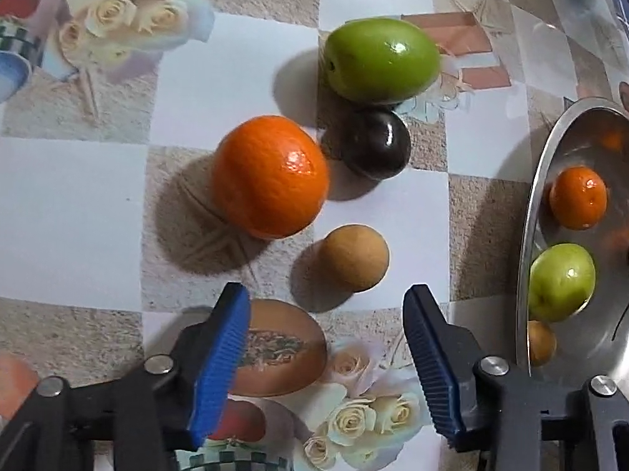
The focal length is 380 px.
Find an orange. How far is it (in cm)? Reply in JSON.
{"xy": [271, 172], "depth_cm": 11.1}
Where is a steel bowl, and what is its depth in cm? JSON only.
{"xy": [614, 335], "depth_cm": 21.9}
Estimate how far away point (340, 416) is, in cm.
14.3
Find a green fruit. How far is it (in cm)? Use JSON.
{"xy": [381, 60], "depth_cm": 13.6}
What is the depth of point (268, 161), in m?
0.111
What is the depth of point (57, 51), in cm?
12.2
